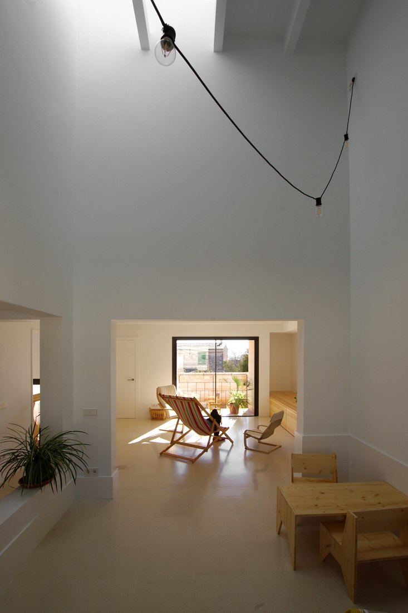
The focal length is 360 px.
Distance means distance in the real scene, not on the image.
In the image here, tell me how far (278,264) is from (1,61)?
342cm

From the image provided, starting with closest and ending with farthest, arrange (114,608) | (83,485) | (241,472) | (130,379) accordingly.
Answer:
(114,608) → (83,485) → (241,472) → (130,379)

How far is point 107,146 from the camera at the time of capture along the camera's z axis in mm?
4617

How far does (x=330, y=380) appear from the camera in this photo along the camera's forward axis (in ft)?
15.1

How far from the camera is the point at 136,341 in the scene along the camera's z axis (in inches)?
348

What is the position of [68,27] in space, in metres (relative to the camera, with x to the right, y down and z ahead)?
(-1.67, -3.43, 4.41)

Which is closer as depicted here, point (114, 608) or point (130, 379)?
point (114, 608)

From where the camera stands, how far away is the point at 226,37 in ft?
15.9

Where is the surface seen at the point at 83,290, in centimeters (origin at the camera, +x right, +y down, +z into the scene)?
(-152, -21, 453)

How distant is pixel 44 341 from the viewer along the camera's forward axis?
421cm

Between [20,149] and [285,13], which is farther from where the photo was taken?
[285,13]

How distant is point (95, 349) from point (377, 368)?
10.9 feet

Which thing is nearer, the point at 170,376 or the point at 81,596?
the point at 81,596

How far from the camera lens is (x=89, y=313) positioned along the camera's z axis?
452 centimetres

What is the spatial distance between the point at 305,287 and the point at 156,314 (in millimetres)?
1951

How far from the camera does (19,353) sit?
20.1 ft

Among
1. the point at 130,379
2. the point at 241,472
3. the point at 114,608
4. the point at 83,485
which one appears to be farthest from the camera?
the point at 130,379

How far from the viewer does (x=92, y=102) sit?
182 inches

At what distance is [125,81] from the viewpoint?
4.68m

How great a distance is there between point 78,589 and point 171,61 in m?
3.88

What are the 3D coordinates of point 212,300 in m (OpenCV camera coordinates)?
(0.11, -0.07, 4.57)

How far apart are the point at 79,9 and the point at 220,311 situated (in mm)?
4393

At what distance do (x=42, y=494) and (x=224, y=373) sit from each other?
6.22 m
